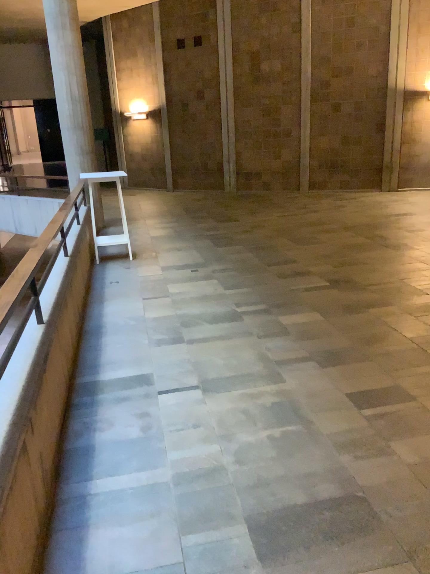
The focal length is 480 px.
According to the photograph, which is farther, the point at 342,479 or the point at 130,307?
the point at 130,307

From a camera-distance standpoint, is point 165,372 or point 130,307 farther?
point 130,307

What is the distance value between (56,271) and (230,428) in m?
2.07

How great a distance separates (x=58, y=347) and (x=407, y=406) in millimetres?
2261

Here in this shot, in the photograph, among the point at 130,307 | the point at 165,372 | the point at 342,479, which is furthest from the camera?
the point at 130,307

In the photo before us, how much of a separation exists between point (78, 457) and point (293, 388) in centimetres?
145

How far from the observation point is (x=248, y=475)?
2471mm

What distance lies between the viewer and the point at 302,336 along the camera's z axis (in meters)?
4.01

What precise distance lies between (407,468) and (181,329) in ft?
7.52

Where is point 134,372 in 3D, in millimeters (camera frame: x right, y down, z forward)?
(-598, 686, 3582)

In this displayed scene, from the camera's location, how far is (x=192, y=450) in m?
2.68

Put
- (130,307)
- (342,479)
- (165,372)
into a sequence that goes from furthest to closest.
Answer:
(130,307)
(165,372)
(342,479)

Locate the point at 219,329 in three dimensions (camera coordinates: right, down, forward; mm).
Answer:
(48, 432, 4223)

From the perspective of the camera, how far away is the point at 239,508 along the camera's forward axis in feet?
7.40

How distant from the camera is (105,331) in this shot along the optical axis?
430 centimetres

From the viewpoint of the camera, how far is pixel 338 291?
16.2 feet

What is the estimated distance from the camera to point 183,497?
2.34 metres

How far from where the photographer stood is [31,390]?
2.43 m

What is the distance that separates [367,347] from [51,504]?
2536mm

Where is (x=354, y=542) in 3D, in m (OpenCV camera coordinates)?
(0.60, 1.12, 2.04)

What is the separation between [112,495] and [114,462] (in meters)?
0.25

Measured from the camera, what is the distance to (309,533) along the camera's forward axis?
6.89ft
